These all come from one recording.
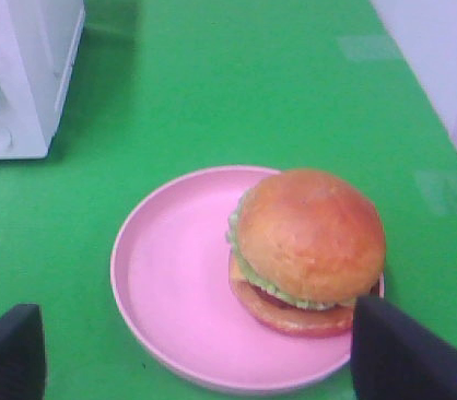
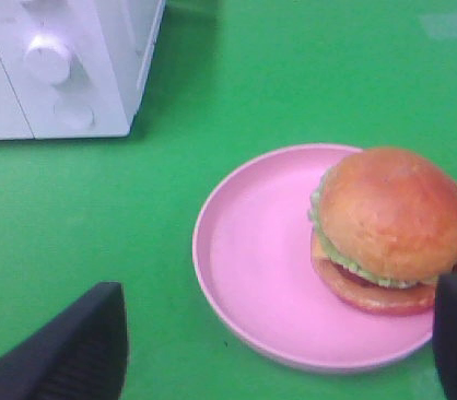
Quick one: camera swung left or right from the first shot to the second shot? Left
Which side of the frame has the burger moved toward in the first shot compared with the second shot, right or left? Left
